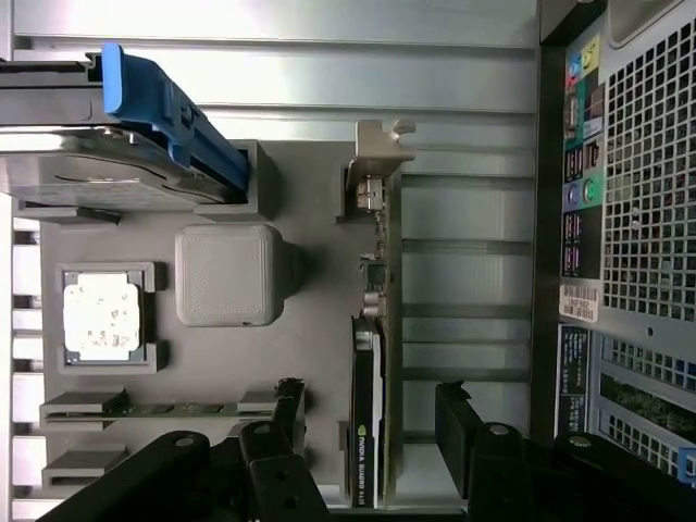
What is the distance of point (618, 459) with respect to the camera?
0.296 ft

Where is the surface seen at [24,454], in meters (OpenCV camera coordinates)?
(-0.204, 0.118, 0.267)

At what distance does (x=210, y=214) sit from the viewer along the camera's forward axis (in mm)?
219

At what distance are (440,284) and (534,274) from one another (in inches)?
2.13

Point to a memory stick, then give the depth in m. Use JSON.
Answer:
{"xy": [151, 408], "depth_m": 0.249}

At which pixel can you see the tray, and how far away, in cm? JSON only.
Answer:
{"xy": [317, 282], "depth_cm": 26.0}

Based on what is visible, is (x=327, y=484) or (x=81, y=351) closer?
(x=81, y=351)

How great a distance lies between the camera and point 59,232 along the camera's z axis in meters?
0.256

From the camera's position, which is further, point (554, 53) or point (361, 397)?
point (554, 53)

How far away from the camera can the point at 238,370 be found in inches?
10.27

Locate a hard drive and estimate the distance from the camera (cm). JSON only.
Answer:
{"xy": [109, 178], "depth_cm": 15.1}

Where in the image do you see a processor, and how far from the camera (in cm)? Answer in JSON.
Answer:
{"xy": [104, 315], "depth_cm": 24.3}

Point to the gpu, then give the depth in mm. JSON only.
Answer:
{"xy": [365, 435], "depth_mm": 185}

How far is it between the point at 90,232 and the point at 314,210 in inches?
5.34

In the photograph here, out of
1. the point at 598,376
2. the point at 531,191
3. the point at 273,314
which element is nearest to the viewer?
the point at 273,314

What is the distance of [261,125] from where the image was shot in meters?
0.263

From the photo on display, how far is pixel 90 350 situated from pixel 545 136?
0.948 feet

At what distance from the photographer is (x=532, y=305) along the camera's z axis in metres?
0.251

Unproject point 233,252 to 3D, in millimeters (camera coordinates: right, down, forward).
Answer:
(-31, -4, 118)

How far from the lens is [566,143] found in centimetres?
24.2

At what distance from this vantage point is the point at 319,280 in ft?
0.854

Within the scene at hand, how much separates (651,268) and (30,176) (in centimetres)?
23.8
